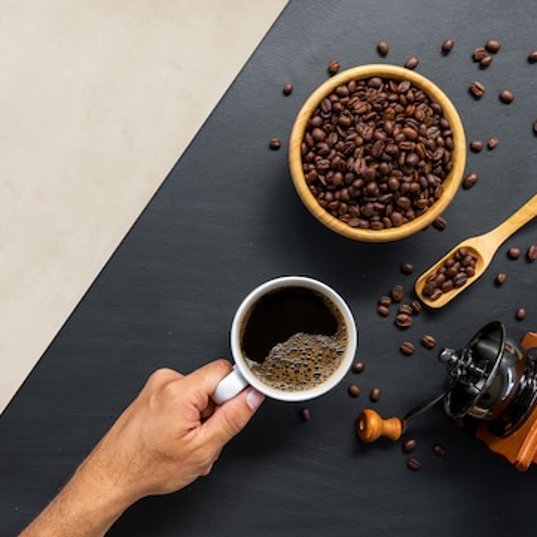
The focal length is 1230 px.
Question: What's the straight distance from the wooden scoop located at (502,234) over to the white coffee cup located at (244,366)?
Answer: 23.6 cm

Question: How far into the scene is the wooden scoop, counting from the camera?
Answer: 90.7 cm

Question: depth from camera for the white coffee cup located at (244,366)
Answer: 81.1 cm

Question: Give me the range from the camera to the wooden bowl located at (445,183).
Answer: 85.8 cm

